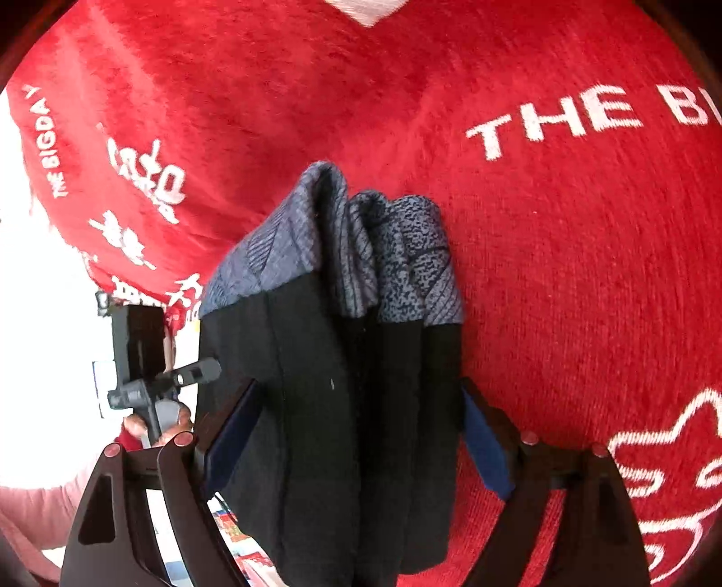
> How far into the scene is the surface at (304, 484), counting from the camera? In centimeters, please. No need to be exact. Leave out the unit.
10
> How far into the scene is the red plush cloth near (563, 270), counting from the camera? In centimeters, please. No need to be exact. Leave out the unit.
8
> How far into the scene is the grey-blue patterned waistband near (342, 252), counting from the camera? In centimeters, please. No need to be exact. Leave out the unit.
8
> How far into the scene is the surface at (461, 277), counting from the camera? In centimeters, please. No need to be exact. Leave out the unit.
12
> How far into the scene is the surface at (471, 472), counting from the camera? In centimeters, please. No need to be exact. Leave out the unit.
10
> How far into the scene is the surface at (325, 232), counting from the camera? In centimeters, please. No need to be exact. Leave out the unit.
8
